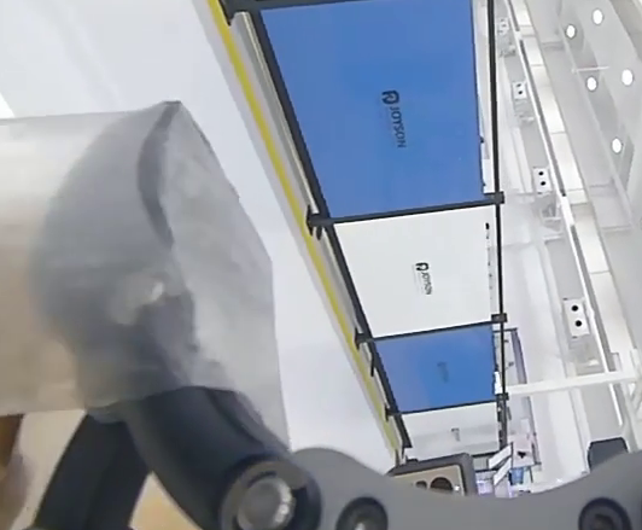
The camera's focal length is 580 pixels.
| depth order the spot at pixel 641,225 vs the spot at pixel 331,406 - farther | the spot at pixel 641,225 |
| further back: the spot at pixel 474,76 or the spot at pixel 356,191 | the spot at pixel 356,191 |
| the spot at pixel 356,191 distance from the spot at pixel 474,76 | 111 cm |
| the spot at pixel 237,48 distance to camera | 263 cm |
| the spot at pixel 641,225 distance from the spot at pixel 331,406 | 481 cm |
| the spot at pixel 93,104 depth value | 168 cm |
